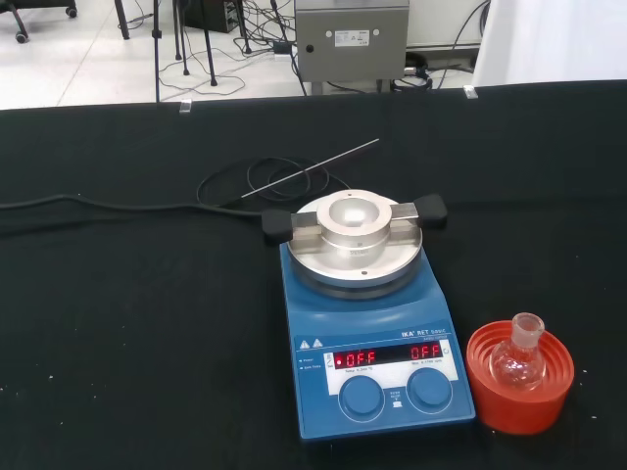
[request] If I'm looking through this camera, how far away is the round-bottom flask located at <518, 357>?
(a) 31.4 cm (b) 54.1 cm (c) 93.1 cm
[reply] b
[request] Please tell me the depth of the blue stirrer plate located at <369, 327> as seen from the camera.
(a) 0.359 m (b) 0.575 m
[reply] b
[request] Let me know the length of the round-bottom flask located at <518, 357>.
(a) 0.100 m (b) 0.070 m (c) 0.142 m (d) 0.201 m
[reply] b
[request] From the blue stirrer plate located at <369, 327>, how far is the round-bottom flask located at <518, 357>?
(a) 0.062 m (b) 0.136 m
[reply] b
